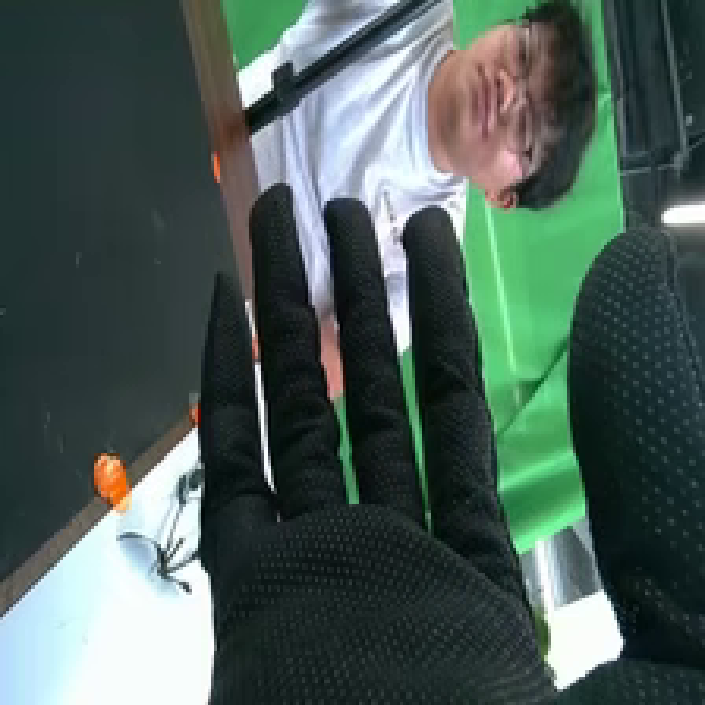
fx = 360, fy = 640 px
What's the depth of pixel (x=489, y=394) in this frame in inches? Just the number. 53.7
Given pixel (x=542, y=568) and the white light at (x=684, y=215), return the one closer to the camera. white light at (x=684, y=215)
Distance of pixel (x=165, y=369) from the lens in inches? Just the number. 9.4
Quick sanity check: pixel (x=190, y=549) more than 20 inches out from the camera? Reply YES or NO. NO.
